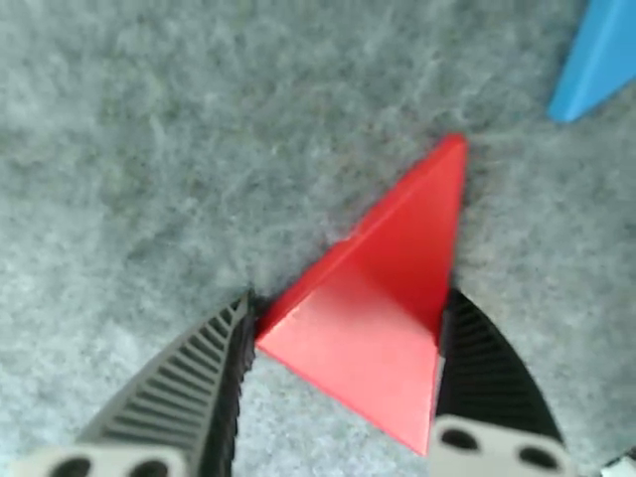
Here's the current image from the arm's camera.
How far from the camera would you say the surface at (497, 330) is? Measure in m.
About 0.099 metres from the camera.
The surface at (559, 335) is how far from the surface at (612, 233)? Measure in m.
Around 0.031 metres, point to point.
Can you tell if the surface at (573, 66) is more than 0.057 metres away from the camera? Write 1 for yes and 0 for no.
1
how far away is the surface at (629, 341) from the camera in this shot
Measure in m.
I'd say 0.126 metres.
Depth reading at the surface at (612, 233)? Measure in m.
Looks like 0.109 metres.
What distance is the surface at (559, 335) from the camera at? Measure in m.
The depth is 0.122 metres.
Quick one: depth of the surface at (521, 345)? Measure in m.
Somewhere near 0.122 metres.
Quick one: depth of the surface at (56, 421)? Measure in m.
Somewhere near 0.119 metres.
